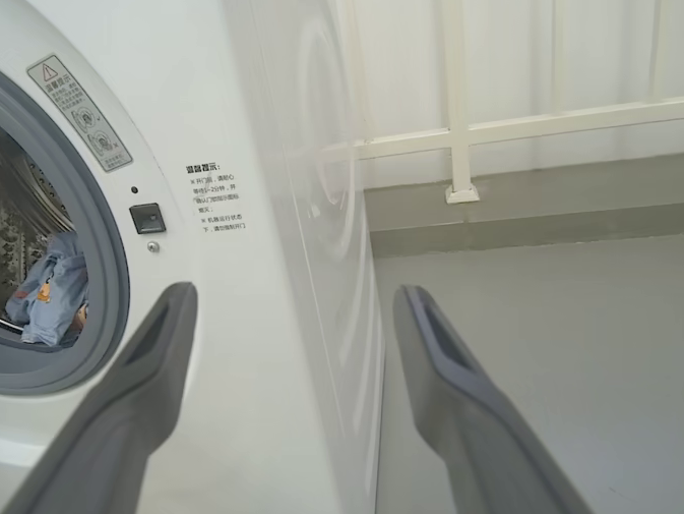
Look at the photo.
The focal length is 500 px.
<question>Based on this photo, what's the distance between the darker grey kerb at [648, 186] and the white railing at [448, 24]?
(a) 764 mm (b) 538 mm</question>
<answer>(b) 538 mm</answer>
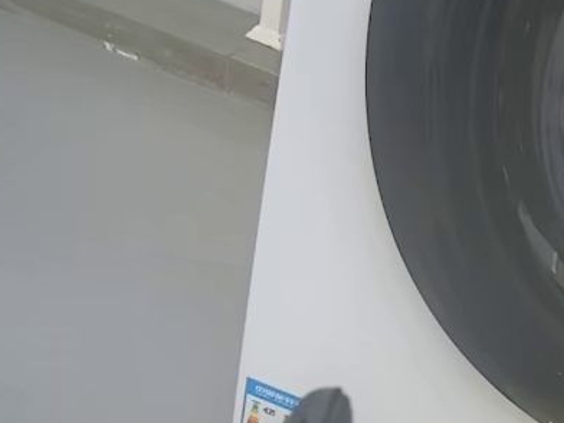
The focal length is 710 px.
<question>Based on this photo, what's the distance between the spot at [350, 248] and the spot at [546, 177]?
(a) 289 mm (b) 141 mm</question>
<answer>(b) 141 mm</answer>
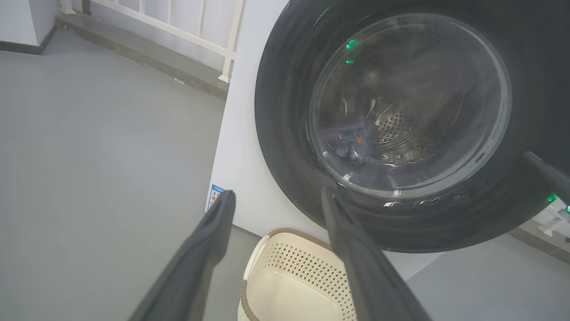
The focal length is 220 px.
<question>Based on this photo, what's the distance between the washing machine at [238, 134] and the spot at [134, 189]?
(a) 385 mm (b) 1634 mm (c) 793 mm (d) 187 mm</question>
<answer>(a) 385 mm</answer>
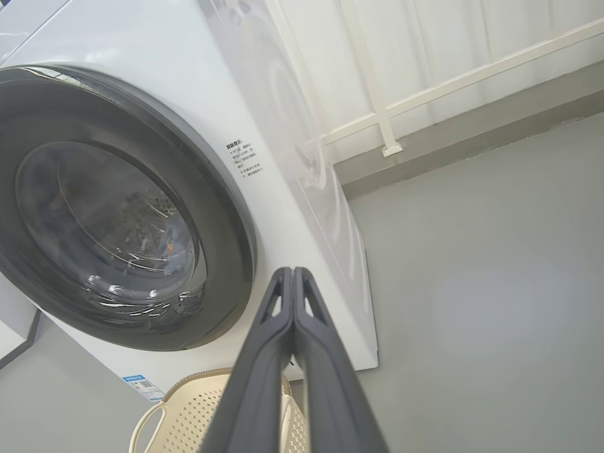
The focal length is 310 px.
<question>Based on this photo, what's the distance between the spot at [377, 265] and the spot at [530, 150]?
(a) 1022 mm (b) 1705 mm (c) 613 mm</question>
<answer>(c) 613 mm</answer>
